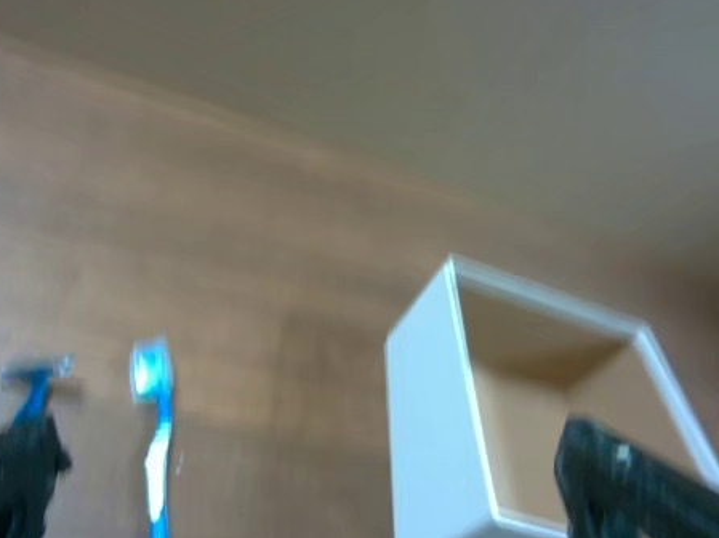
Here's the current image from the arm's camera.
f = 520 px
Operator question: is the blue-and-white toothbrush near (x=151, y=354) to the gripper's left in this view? Yes.
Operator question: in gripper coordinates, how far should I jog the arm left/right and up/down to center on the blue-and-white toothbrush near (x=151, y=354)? 106 millimetres left / 139 millimetres down.
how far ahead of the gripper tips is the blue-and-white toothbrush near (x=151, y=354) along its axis 213 millimetres.
